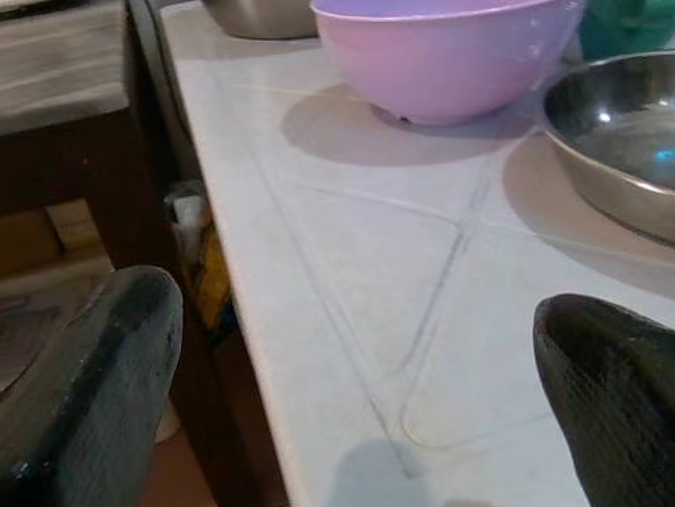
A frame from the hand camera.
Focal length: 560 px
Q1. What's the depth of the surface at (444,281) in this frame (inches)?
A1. It's 7.7 inches away.

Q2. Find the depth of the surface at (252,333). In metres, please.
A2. Depth: 0.185 metres.

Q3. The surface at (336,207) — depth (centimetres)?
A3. Depth: 24.6 centimetres.

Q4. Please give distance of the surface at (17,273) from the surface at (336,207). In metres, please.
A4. Roughly 0.917 metres.

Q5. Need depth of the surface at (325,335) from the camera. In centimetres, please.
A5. 17.9 centimetres.

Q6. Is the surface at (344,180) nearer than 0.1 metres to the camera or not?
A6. no

